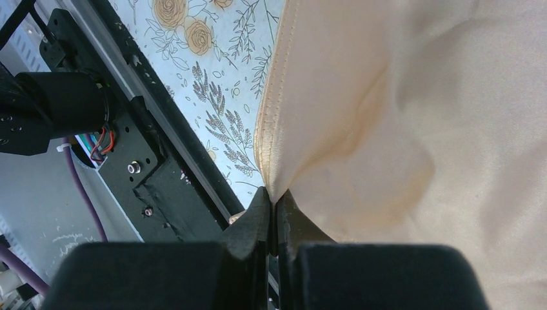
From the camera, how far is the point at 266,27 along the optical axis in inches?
8.18

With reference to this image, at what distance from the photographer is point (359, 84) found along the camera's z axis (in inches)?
6.66

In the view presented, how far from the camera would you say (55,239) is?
1.480 feet

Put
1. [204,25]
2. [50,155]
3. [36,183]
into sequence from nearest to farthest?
[204,25] → [50,155] → [36,183]

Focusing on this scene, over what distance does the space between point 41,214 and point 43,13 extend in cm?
31.4

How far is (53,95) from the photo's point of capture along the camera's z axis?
24.5 centimetres

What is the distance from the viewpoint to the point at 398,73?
0.566ft

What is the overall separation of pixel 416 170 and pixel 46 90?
309mm

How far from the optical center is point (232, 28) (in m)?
0.220

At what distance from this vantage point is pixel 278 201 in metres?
0.118

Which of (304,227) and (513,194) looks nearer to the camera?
(304,227)

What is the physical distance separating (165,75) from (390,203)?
22.4cm

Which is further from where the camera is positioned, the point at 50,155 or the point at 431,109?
the point at 50,155

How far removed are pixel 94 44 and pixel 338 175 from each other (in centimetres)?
28.8

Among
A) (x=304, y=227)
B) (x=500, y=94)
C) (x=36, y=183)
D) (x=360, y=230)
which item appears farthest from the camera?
(x=36, y=183)

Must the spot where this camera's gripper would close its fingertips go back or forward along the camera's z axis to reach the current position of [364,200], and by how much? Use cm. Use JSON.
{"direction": "forward", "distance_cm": 4.7}

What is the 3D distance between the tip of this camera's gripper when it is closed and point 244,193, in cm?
11.2

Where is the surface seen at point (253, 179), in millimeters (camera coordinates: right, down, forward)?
(-20, 19, 248)

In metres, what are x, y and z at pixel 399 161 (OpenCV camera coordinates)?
(0.083, 0.002, 0.187)

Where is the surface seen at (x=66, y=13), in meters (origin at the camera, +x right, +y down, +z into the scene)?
(-0.223, -0.153, 0.293)

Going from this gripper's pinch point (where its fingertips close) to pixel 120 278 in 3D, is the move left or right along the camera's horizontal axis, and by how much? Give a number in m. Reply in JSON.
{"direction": "left", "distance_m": 0.017}

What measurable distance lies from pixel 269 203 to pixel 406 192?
0.120m

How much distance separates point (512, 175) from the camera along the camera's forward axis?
0.539ft

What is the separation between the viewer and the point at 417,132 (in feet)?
0.592

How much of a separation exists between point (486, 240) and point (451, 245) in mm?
20

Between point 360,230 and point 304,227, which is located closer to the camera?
point 304,227

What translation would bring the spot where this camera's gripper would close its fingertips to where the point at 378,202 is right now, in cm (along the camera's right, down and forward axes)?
(7.3, 1.3, 4.6)
